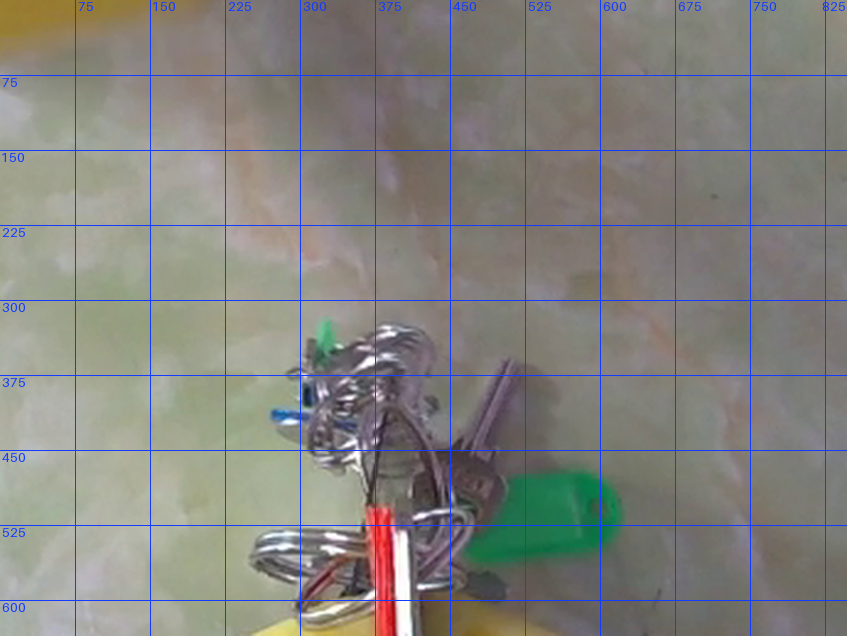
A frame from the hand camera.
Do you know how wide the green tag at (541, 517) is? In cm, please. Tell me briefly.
Just about 2.1 centimeters.
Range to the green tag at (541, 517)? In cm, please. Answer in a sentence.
It's roughly 25.7 centimeters from the lens.
